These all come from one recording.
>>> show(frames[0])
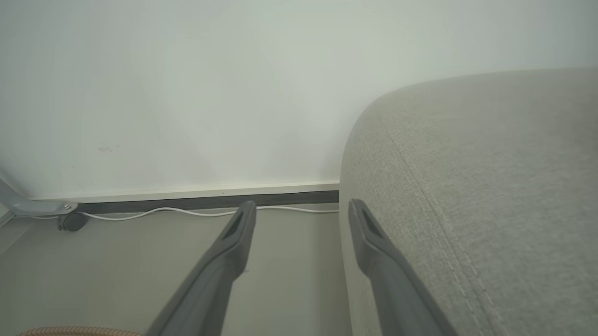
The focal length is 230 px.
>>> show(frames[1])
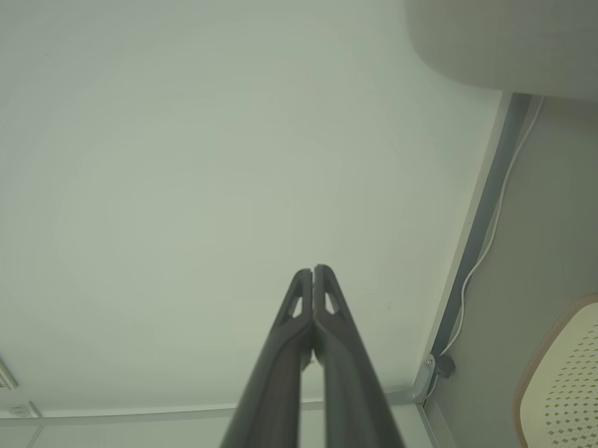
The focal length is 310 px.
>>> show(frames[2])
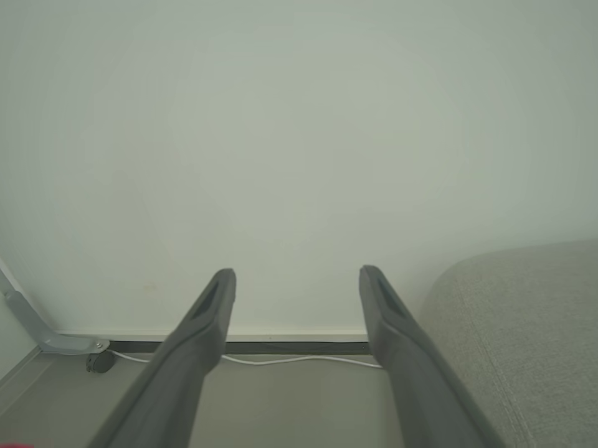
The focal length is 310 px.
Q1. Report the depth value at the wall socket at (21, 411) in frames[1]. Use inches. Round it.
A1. 35 in.

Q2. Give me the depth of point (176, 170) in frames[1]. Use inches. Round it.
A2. 25 in.

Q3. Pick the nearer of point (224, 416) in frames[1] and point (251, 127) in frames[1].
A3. Point (251, 127) in frames[1].

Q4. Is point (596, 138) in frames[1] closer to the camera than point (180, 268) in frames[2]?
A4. Yes.

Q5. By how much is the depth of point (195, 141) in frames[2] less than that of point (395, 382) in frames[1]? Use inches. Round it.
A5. 18 in.

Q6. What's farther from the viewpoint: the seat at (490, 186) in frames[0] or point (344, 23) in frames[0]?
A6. Point (344, 23) in frames[0].

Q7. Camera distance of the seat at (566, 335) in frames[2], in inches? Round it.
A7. 10 in.

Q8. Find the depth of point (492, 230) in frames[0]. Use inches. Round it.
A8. 4 in.

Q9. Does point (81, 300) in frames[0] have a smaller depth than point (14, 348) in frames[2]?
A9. Yes.

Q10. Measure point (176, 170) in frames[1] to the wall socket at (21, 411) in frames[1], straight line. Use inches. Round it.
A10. 37 in.

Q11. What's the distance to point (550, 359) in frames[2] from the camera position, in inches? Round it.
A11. 9 in.

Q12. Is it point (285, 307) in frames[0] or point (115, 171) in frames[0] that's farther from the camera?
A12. Point (115, 171) in frames[0].

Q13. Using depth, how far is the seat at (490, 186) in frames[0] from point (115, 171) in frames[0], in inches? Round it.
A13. 30 in.

